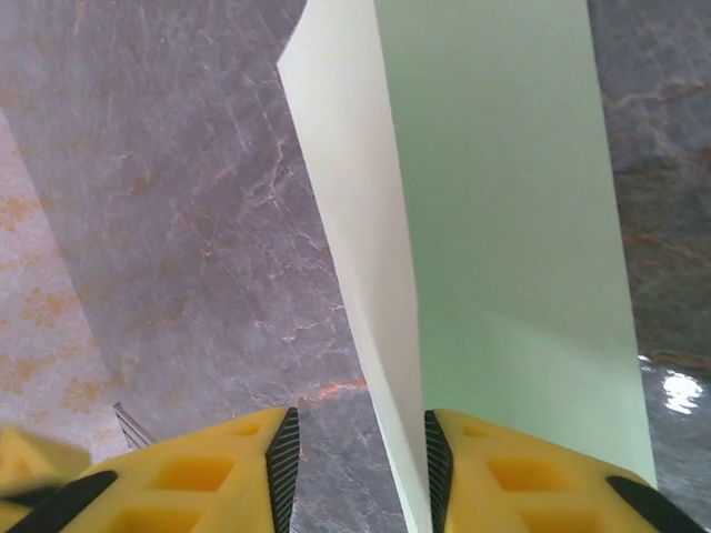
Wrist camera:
Question: distance camera point 231,39
A) 16.0 centimeters B) 9.9 centimeters C) 6.1 centimeters
Answer: A

Question: Could you check which is nearer to the camera, point 270,64 or point 342,70?
A) point 270,64 B) point 342,70
Answer: B

Question: Which of point 38,221 and point 450,295 is at the front, depth-wise?
A) point 450,295 B) point 38,221
Answer: A

Question: How far is point 584,459 from me, looking through this camera?
A) 6.7 centimeters B) 10.9 centimeters
Answer: A

Question: Point 552,424: more than 7.3 centimeters from the lens or not?
A) No B) Yes
Answer: B

Question: Point 584,459 is how far from point 552,424?
A) 5.3 centimeters B) 2.5 centimeters
Answer: A

Question: What is the Euclidean distance between point 450,295 and point 270,64?
A) 5.9 centimeters B) 10.0 centimeters
Answer: B

